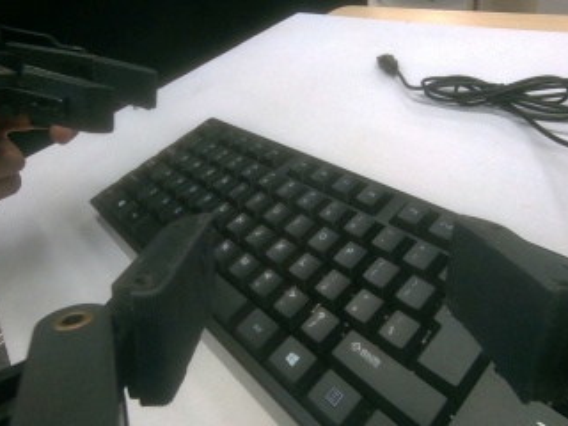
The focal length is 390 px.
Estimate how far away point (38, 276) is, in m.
0.274
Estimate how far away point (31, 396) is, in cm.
4.8
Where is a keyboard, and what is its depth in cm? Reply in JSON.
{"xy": [334, 323], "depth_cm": 17.0}
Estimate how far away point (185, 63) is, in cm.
55.3
